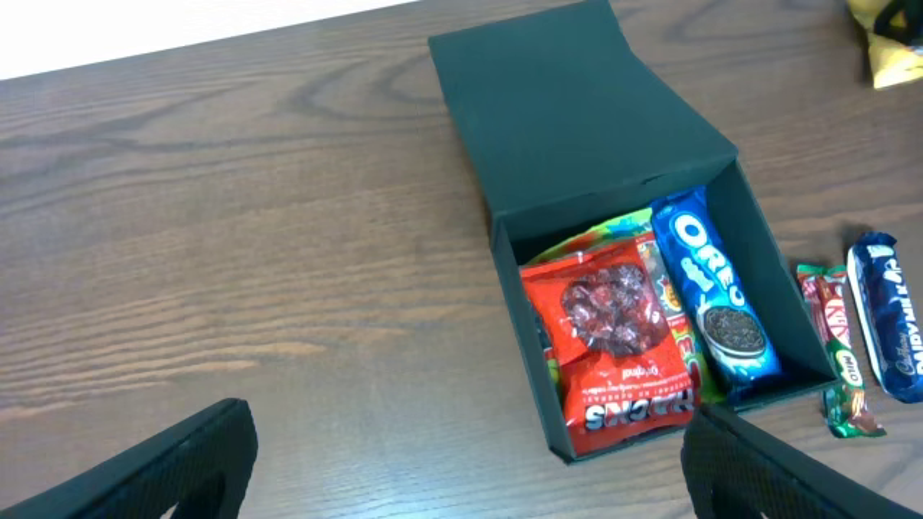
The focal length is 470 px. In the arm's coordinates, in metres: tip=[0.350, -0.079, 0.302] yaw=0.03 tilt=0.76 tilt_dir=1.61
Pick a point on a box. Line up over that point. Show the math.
Box: pixel (587, 143)
Where the gripper would land: (464, 409)
Offset right in the picture ≈ 0.102 m
Offset up in the picture ≈ 0.214 m
Picture right, in the arm's axes = (cos(yaw), sin(yaw)) = (cos(0.03), sin(0.03)) = (1.000, 0.030)
Picture up, in the arm's axes = (-sin(yaw), cos(yaw)) = (-0.030, 1.000)
Move = offset right × picture right + offset up × picture up = 0.102 × (1.000, 0.030) + 0.214 × (-0.030, 1.000) = (0.096, 0.217) m
Goal = tip + move = (0.350, -0.079) + (0.096, 0.217) = (0.446, 0.138) m
Distance to move = √(0.096² + 0.217²) = 0.237 m
Lined up before moving (within 0.02 m)? 0.237 ≥ 0.02, so no
